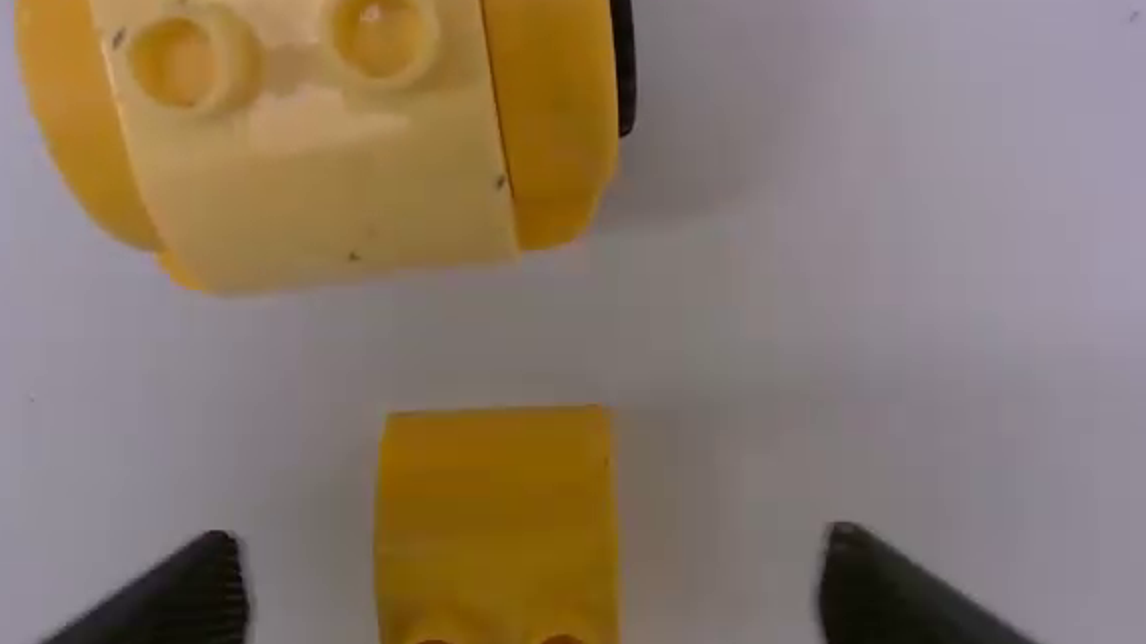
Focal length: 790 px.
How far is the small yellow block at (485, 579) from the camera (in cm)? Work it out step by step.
Physical size ≈ 3.0 cm
Endpoints: (375, 579), (617, 579)
Size in the image = 617 - 375 = 242 px
Depth = focal length × physical size / size in the image = 790 × 3.0 / 242 = 9.8 cm
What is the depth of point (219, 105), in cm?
6.2
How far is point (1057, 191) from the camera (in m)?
0.10
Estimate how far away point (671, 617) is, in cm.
12.2
